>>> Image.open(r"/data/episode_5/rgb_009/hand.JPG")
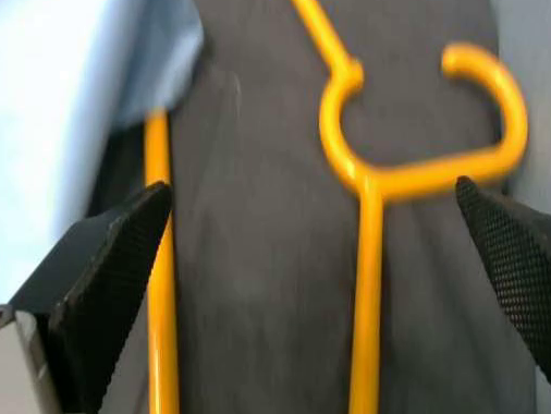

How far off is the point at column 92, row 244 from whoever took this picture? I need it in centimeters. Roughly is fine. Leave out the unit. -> 9
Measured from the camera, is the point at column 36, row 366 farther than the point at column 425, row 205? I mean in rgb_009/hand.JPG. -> no
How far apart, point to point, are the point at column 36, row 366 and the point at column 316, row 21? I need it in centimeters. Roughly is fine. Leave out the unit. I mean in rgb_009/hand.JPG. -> 19
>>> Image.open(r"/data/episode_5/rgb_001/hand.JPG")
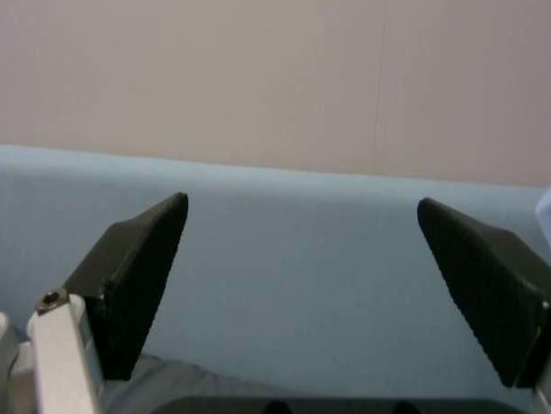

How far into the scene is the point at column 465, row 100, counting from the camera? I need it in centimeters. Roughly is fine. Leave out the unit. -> 71
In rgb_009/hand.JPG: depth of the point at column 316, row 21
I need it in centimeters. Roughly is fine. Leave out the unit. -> 21
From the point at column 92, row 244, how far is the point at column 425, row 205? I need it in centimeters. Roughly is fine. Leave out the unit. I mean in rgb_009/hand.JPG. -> 16
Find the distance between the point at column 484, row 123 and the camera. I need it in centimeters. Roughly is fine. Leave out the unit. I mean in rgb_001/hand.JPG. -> 71
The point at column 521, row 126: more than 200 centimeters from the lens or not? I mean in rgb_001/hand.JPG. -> no
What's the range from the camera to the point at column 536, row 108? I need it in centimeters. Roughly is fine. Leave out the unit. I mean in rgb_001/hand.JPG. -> 68
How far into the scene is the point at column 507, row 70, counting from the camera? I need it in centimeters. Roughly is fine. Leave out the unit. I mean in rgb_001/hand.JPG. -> 68
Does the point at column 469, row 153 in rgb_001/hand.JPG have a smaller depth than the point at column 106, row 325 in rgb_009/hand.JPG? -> no
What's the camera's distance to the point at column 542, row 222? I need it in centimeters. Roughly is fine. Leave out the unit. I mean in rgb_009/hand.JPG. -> 9
